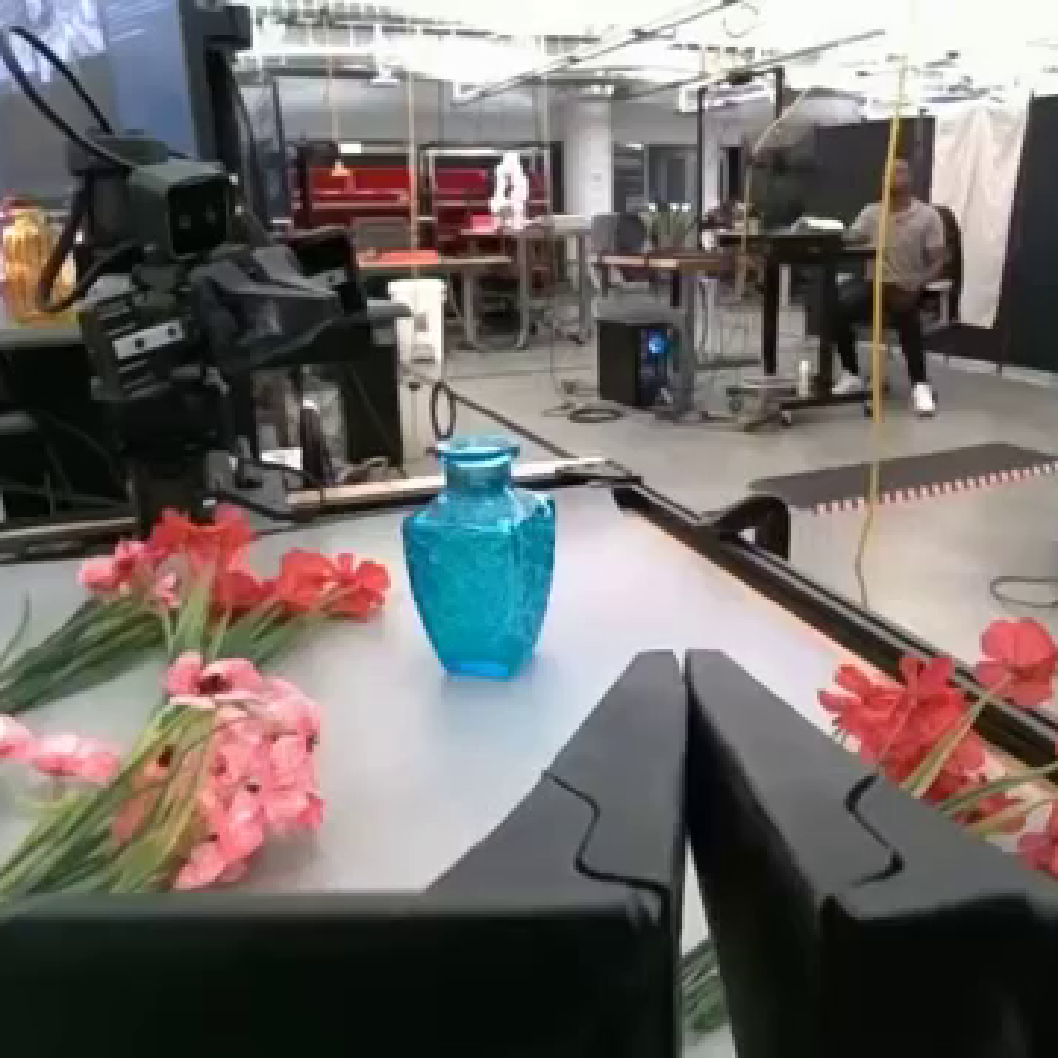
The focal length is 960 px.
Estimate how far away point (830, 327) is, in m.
5.413
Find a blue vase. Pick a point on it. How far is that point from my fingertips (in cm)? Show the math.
Where the fingertips would meet: at (685, 697), depth ~ 10.9 cm
Blue vase: at (477, 539), depth ~ 50.9 cm
Forward = object depth - fingertip depth = 50.9 - 10.9 = 40.0 cm
Right of the fingertips ~ -7.2 cm
Down from the fingertips ~ -1.6 cm
Distance = sqrt(forward**2 + right**2 + down**2) = sqrt(40.0**2 + (-7.2)**2 + (-1.6)**2) = 40.7 cm
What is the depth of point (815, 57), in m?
5.388
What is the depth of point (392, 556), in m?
0.730
